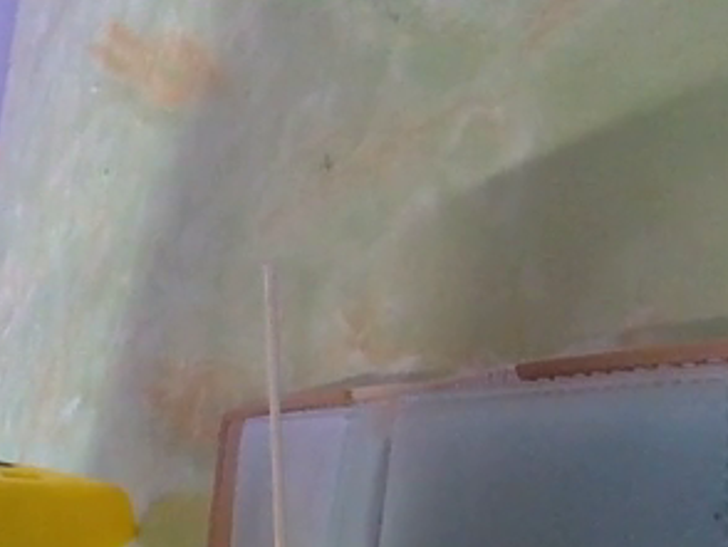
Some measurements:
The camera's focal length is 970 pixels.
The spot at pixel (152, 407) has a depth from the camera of 26.0 centimeters.
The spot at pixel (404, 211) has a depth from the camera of 16.8 centimeters.
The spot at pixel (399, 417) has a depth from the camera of 14.5 centimeters.
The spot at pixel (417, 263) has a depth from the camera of 16.1 centimeters.
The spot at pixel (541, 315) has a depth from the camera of 13.2 centimeters.
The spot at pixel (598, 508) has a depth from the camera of 10.6 centimeters.
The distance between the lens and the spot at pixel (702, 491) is 9.6 centimeters.
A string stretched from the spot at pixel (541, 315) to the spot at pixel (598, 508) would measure 3.3 centimeters.
